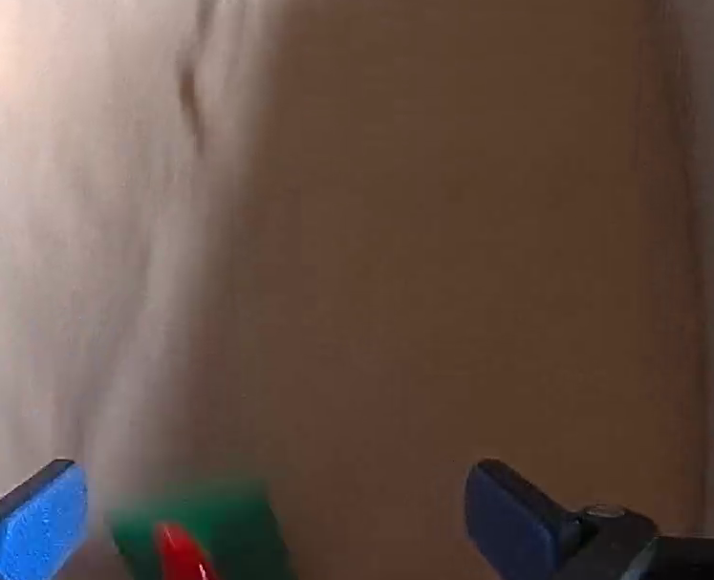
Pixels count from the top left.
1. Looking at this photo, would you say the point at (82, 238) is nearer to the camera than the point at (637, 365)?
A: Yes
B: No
B
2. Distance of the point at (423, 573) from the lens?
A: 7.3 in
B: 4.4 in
A
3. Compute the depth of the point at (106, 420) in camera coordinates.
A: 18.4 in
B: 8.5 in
B
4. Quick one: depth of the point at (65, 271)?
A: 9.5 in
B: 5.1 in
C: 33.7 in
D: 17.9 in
A
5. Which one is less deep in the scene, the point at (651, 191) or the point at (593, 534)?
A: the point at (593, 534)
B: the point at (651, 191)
A
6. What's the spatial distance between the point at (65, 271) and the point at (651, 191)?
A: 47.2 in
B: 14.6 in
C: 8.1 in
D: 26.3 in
C
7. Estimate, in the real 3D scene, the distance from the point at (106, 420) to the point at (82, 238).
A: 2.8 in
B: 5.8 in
A
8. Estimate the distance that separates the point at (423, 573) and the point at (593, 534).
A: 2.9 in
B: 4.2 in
B
